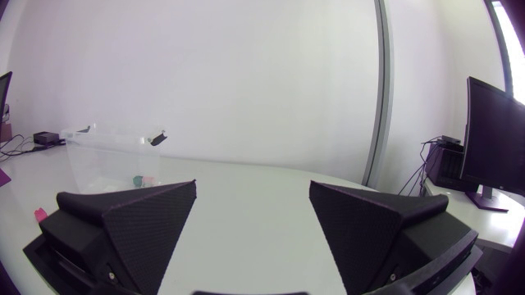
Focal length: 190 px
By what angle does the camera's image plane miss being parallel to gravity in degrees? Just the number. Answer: 13
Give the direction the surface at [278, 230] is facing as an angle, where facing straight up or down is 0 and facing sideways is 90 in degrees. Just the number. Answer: 0
